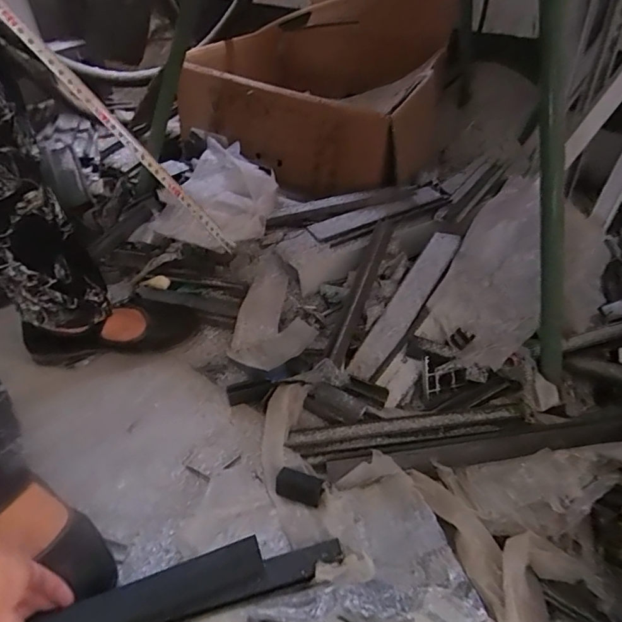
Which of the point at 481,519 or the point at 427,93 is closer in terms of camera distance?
the point at 481,519

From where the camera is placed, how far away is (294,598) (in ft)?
1.509

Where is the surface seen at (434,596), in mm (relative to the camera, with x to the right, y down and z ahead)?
(121, 281, 458)

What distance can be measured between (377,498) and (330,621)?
149mm

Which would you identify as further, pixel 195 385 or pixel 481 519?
pixel 195 385

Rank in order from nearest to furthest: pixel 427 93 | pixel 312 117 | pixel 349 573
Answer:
pixel 349 573
pixel 312 117
pixel 427 93

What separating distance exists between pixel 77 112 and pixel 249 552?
3.979 feet

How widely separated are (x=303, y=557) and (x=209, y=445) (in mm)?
196

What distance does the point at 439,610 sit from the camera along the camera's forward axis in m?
0.454

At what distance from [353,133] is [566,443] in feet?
2.060

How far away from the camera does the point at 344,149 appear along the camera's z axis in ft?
2.939

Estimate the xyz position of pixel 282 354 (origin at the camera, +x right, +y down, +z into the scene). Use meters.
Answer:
(-0.042, 0.066, 0.701)

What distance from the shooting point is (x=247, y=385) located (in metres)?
0.670

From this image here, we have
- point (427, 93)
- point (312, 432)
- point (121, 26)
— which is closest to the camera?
point (312, 432)

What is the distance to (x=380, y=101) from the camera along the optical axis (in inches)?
47.26

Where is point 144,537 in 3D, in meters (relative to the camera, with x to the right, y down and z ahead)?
(-0.191, 0.259, 0.534)

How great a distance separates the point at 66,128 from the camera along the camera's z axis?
1.231 metres

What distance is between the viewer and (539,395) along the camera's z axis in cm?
60.5

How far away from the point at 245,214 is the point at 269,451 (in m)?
0.440

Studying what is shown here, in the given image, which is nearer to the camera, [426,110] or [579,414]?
[579,414]

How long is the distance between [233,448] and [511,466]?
0.341m

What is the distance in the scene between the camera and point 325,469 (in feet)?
1.894

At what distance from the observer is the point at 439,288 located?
2.304 ft
